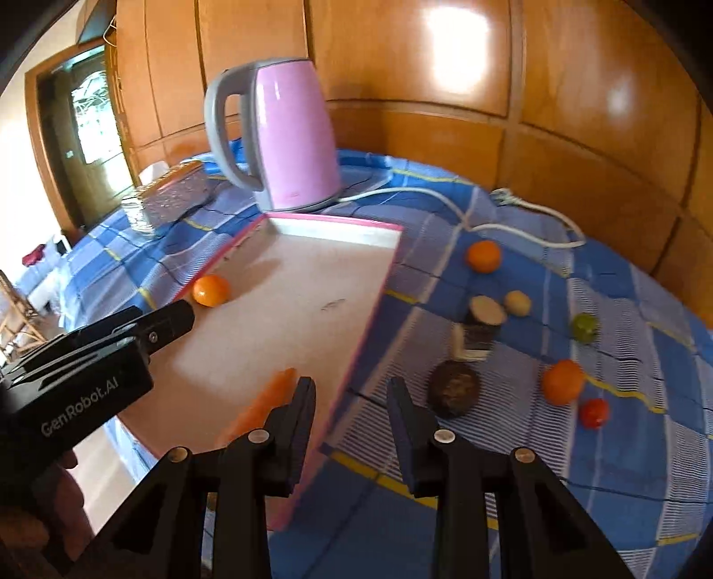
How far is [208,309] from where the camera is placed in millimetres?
257

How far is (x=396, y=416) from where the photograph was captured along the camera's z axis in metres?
0.092

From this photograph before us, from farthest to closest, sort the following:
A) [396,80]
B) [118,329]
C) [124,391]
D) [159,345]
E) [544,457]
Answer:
[396,80] → [544,457] → [159,345] → [118,329] → [124,391]

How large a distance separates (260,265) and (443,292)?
8.12 inches

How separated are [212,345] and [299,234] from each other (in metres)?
0.184

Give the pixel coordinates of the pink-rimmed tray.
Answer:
(351, 354)

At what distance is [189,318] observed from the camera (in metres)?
0.134

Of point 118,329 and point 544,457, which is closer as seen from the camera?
point 118,329

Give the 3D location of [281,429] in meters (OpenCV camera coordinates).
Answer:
(-0.023, 0.040, 0.084)

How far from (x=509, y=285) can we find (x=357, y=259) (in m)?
0.177

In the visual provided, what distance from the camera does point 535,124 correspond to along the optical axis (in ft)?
0.952

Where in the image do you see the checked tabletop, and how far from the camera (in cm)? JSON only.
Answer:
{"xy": [557, 449], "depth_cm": 14.6}

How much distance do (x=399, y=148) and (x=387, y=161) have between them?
39mm

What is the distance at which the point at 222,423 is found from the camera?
17.4 cm

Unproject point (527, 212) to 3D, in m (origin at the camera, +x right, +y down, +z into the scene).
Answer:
(0.283, -0.157, 0.351)

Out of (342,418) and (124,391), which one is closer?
(124,391)

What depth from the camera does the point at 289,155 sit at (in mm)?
324

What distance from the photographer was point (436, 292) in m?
0.268

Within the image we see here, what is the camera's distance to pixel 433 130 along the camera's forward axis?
1.291 feet
